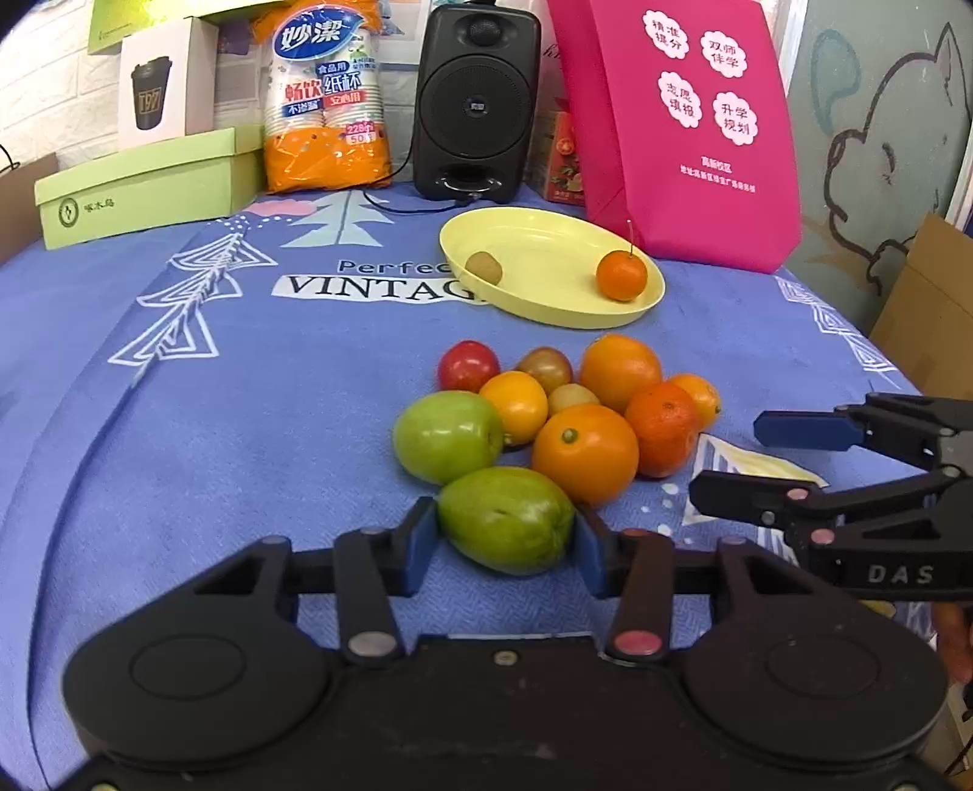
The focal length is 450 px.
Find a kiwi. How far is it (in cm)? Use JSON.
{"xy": [484, 266], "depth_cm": 30.2}
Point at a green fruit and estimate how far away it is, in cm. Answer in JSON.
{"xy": [506, 519], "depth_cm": 13.2}
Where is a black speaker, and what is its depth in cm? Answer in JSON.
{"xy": [475, 104], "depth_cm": 40.0}
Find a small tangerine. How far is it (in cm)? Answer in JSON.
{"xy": [621, 275], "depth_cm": 32.5}
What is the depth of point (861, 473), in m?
0.216
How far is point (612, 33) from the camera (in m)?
0.349
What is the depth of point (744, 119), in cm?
42.3
